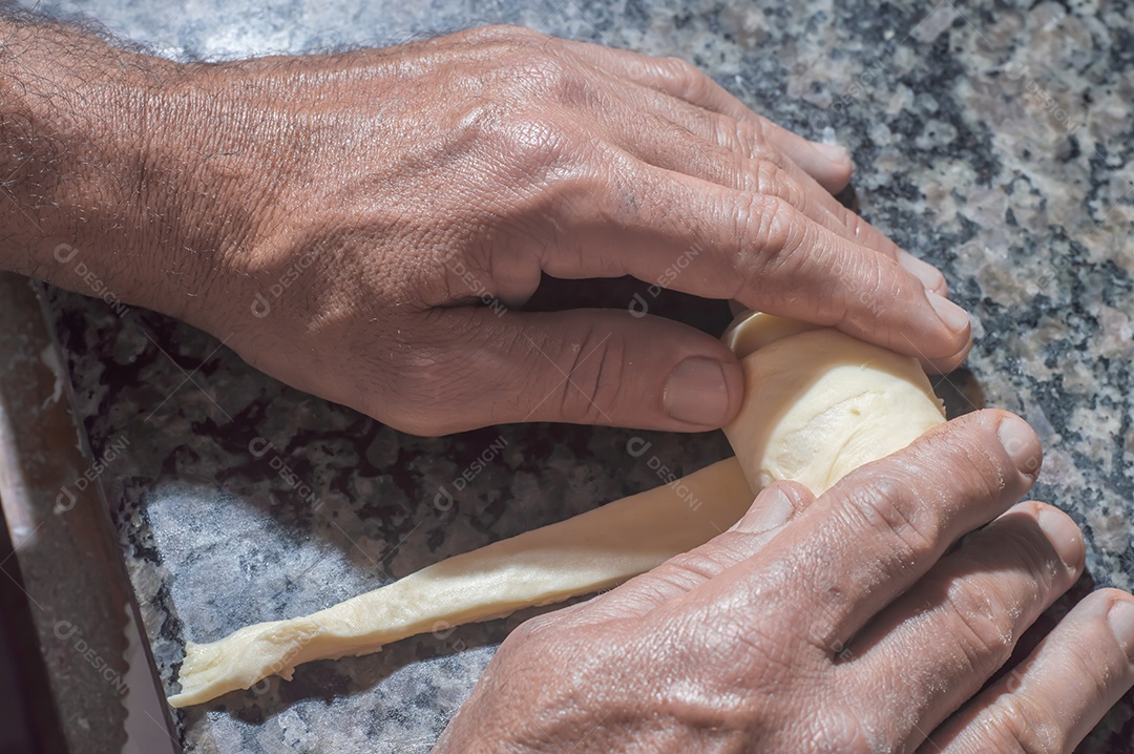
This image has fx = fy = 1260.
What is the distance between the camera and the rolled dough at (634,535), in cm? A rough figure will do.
28 cm from the camera.
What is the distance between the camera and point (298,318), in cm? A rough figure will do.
28 cm from the camera.
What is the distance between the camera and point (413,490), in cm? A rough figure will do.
30 cm from the camera.
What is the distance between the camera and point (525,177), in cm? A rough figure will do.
26 cm from the camera.
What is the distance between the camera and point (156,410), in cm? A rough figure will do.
30 cm from the camera.
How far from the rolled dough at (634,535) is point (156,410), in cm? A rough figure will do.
Around 12 cm, point to point.
